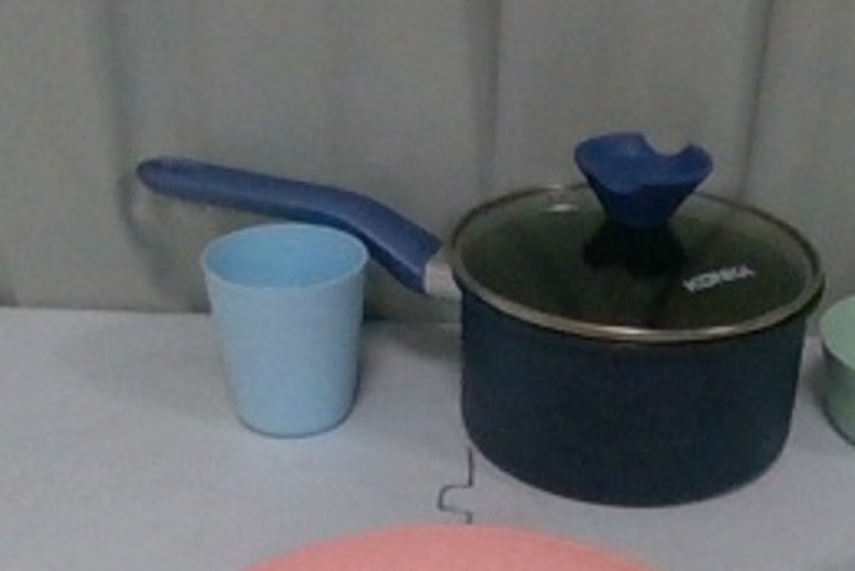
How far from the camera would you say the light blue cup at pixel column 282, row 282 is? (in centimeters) 64.1 cm
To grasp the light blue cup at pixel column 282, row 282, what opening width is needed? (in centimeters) 6.5 cm
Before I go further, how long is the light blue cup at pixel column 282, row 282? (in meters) 0.102 m
